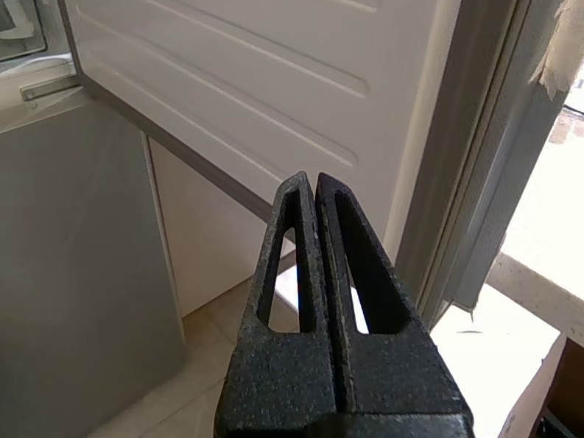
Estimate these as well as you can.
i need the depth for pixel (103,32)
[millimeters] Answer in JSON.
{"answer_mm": 521}
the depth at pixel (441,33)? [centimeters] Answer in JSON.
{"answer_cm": 26.4}
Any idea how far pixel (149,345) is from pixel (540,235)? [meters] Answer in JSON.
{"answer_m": 0.852}
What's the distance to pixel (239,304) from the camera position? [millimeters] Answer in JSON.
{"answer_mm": 1306}
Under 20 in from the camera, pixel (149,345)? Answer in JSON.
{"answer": false}
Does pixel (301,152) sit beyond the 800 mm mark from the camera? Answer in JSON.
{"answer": false}
